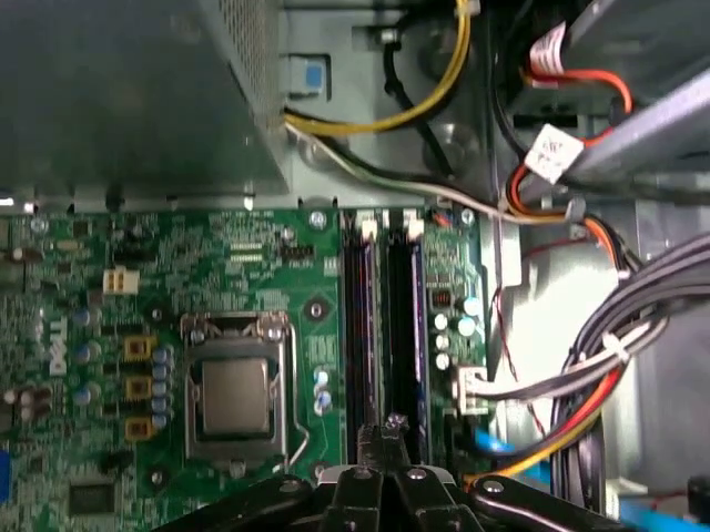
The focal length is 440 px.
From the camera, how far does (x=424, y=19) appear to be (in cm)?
23.2

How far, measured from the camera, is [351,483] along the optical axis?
0.316 ft

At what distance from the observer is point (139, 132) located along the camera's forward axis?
13.7cm

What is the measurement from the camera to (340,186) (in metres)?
0.225

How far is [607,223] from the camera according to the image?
192 millimetres

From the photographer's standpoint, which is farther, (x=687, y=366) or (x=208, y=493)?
(x=687, y=366)

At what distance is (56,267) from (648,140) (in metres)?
0.242

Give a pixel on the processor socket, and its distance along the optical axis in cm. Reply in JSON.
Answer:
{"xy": [235, 392], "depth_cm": 20.1}

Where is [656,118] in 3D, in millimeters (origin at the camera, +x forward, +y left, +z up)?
(110, -77, 39)

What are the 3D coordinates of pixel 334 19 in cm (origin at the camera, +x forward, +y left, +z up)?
(23.2, 1.0, 13.4)

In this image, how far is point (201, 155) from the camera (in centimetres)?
16.1

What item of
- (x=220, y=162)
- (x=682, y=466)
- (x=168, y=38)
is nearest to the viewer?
(x=168, y=38)

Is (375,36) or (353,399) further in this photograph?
(375,36)

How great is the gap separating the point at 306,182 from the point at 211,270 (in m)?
0.065

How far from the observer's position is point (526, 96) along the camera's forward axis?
0.677ft

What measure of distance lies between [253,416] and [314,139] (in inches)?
5.15

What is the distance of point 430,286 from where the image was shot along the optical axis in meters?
0.208

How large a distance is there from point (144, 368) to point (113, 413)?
0.083ft
